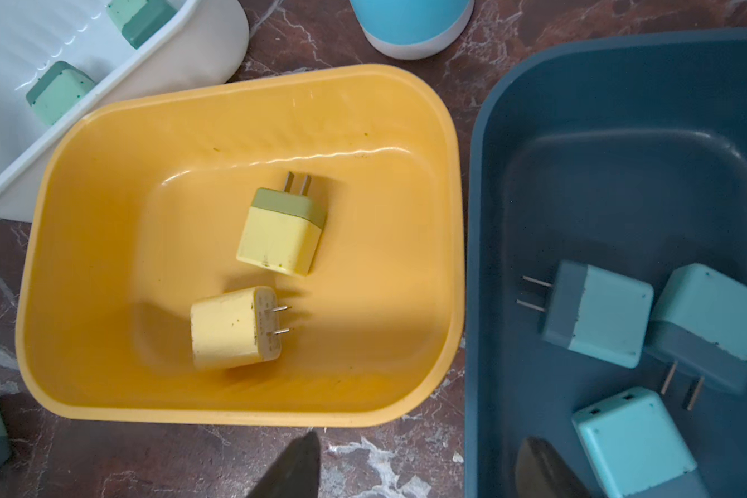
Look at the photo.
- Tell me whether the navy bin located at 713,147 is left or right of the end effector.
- Right.
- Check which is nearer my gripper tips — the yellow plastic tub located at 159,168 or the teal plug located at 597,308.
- The teal plug.
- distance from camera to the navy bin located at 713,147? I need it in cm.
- 21.1 centimeters.
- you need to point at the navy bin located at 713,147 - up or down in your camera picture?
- Up.
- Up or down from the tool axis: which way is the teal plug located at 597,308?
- Down.
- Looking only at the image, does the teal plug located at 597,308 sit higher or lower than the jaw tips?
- Higher.
